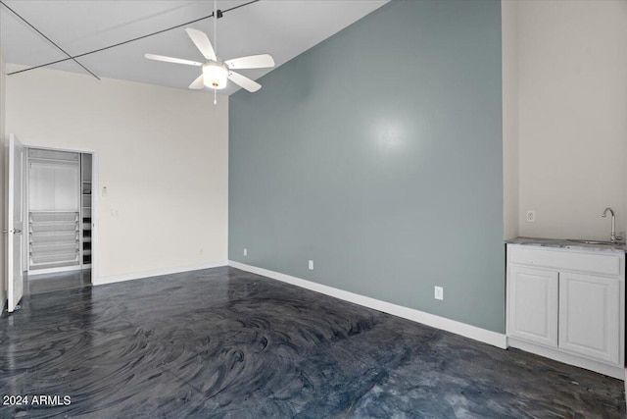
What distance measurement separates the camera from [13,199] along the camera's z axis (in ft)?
12.1

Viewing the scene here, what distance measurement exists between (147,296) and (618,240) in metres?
5.19

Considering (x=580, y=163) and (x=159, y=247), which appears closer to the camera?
(x=580, y=163)

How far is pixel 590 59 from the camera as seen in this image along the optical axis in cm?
262

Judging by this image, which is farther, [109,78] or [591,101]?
[109,78]

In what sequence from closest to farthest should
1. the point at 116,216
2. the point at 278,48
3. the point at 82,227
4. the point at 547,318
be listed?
the point at 547,318 < the point at 278,48 < the point at 116,216 < the point at 82,227

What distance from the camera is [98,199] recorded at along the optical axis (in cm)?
515

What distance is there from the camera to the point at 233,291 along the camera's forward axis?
15.1 ft

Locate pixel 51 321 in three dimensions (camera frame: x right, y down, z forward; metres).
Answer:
(-2.88, 1.23, 3.45)

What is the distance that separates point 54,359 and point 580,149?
15.6 ft

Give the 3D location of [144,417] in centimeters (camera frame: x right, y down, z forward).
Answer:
(-102, 126, 190)

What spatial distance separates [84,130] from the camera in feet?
16.5

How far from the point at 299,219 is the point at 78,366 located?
3.05 metres

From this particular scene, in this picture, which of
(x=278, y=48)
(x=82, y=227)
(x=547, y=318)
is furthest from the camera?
(x=82, y=227)

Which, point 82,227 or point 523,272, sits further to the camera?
point 82,227

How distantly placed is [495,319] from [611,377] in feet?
2.59

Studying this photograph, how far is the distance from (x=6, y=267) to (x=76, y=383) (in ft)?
9.45

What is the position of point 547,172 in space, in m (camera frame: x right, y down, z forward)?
(2.13, -0.34, 2.87)

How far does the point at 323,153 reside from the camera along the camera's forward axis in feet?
14.4

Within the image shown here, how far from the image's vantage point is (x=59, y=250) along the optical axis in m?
6.15

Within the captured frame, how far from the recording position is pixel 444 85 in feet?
10.2

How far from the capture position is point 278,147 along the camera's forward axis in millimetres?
5219

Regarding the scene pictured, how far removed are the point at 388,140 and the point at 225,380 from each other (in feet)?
9.25
